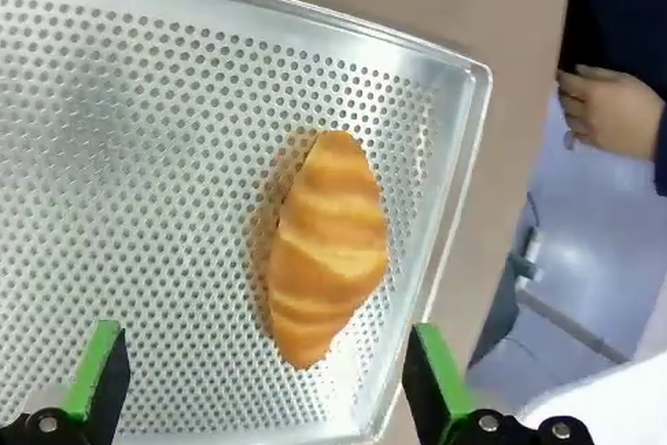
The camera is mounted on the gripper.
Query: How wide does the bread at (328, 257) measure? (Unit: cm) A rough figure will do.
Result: 6
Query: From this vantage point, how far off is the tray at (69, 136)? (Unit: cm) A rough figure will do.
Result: 24
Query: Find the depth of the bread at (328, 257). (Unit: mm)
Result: 256
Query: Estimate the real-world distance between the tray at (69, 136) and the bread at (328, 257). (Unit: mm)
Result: 147
